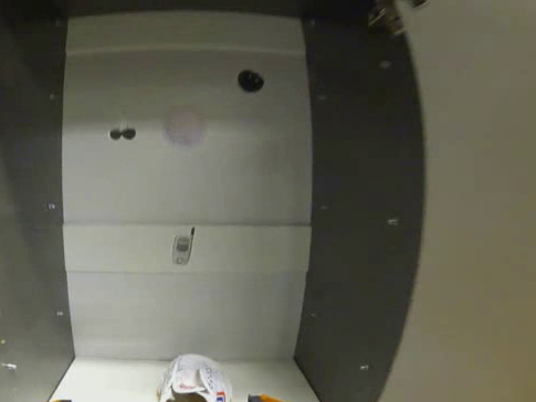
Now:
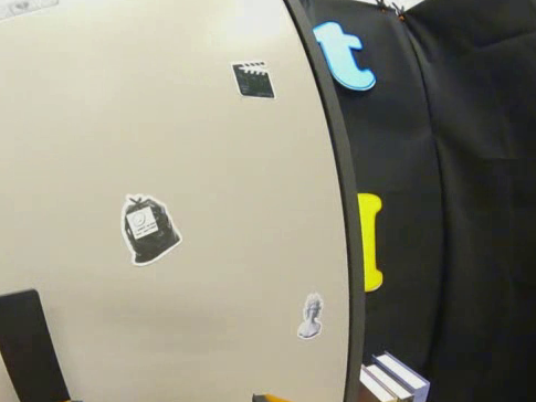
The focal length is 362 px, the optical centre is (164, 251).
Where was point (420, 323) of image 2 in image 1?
hidden
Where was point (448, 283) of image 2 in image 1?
hidden
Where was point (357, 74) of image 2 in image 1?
hidden
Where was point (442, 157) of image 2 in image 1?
hidden
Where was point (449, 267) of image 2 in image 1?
hidden
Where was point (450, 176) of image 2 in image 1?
hidden
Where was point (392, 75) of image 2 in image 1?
hidden
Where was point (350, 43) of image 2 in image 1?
hidden
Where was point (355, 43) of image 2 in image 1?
hidden
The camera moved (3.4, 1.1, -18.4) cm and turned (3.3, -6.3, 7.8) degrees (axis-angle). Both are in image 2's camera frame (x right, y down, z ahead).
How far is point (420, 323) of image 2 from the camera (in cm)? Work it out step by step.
Match in image 1: hidden, so can't triangulate
Depth: about 87.9 cm
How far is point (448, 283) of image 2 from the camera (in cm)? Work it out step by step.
Match in image 1: hidden, so can't triangulate
Depth: about 83.7 cm
